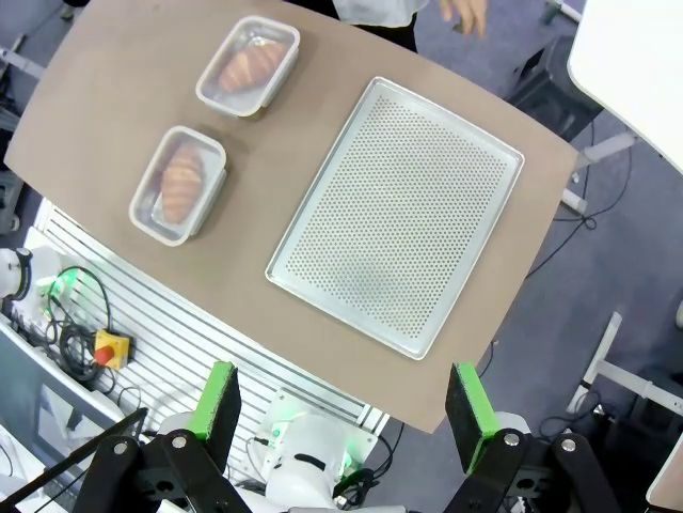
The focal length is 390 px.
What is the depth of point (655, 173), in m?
1.44
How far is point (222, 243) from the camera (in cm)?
66.2
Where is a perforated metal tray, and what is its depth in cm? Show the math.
Position in the image: (397, 214)
Opposite edges: (317, 173), (476, 260)
Size in pixels = sqrt((476 - 317)^2 + (260 - 173)^2) = 181 px
Real size: about 30.9 cm
Depth = focal length * real size / size in pixels = 390 * 30.9 / 181 = 66.6 cm
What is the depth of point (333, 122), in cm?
64.8
